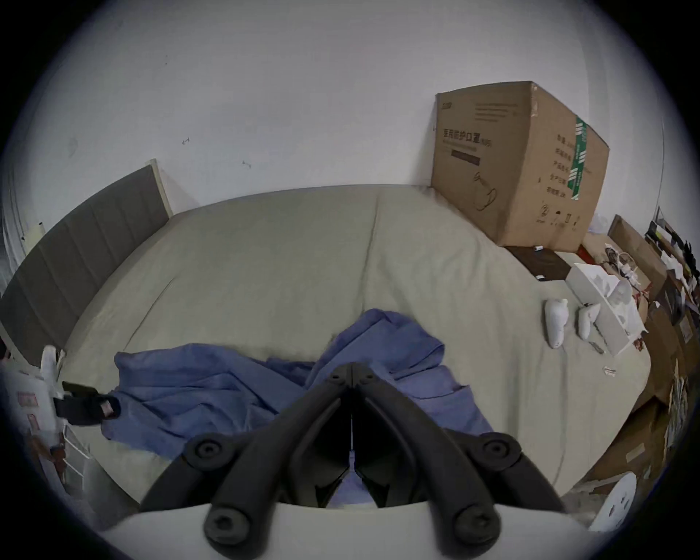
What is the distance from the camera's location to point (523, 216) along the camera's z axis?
44.0 cm

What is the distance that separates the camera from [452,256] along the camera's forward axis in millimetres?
450

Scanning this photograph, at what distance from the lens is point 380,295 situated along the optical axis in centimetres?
35.8

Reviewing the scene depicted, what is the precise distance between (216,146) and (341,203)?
0.73m

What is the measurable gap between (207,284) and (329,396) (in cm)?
45.2

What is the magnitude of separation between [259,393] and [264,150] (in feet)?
3.27

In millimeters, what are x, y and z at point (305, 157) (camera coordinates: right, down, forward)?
(-209, -574, 849)

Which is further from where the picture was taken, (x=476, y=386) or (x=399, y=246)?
(x=399, y=246)

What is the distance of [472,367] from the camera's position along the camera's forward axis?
0.24 m

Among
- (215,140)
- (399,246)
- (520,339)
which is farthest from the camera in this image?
(215,140)

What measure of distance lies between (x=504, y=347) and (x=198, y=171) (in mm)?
1357

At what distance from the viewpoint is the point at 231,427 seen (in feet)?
0.56

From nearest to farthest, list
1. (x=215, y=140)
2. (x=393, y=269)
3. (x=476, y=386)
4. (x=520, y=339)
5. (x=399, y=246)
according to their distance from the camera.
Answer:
(x=476, y=386)
(x=520, y=339)
(x=393, y=269)
(x=399, y=246)
(x=215, y=140)

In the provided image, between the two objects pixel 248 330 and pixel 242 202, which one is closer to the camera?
pixel 248 330

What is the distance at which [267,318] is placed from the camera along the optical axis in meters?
0.33

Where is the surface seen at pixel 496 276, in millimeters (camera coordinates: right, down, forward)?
(331, -10, 395)

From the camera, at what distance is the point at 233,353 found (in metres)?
0.25

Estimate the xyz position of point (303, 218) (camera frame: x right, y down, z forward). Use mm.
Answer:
(-148, -198, 630)

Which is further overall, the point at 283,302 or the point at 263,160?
the point at 263,160

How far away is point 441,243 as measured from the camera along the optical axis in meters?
0.49

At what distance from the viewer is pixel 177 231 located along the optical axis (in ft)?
2.22

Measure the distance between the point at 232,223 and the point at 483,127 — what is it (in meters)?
0.92

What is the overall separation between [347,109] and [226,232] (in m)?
0.72
